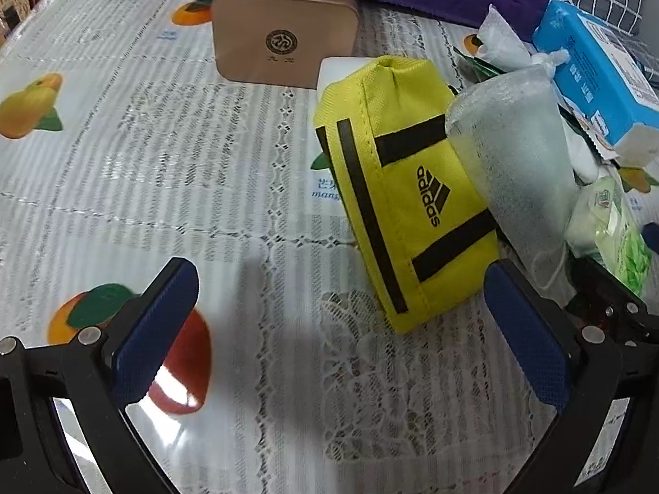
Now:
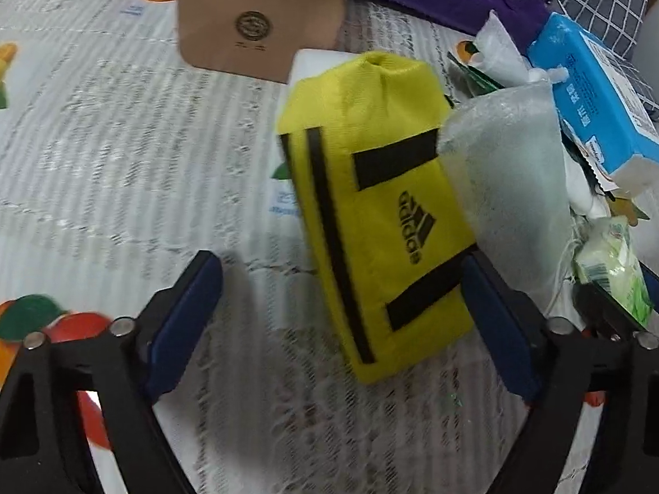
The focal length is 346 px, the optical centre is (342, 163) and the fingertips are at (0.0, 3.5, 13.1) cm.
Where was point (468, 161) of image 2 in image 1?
[473, 139]
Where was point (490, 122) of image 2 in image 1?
[489, 104]
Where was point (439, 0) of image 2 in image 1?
out of view
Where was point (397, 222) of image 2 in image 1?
[417, 192]
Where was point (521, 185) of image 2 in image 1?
[523, 157]
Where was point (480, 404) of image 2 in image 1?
[506, 357]
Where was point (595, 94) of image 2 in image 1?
[596, 72]
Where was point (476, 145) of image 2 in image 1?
[479, 124]
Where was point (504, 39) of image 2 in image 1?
[505, 29]
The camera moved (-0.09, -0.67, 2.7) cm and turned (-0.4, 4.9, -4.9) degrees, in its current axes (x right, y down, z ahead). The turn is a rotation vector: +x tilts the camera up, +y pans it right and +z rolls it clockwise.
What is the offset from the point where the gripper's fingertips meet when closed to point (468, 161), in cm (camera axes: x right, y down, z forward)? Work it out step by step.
Same point in image 1: (473, 139)
Lens distortion: small
Without the rotation = (473, 139) rotated by (0.4, -4.9, 4.9) degrees = (442, 147)
Shift in x = 442 - 468 = -26 px
Pixels from centre = 442 - 342 = 100 px
Depth = (focal length * move right - pixels from centre * move ahead) / shift = (346 * (-0.09) - 100 * 2.7) / (-26) = (-31.14 - 270) / (-26) = -301.14 / (-26) = 11.6 cm
Right of the camera ~ 4.5 cm
Down from the camera ~ -0.1 cm
From the fingertips = (right, down, depth) - fingertips = (4.5, -0.1, 11.6) - (0.0, 3.5, 13.1) = (4.5, -3.6, -1.5) cm
If I closed now, would that point be between the fingertips? no
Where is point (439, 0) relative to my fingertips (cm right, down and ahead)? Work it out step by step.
Same point in image 1: out of view, so can't triangulate
Estimated depth ~ 25.0 cm
Right of the camera ~ 7.8 cm
Down from the camera ~ -13.2 cm
From the fingertips = (right, down, depth) - fingertips = (7.8, -13.2, 25.0) - (0.0, 3.5, 13.1) = (7.8, -16.7, 11.9) cm
If I closed now, would that point be between the fingertips? no
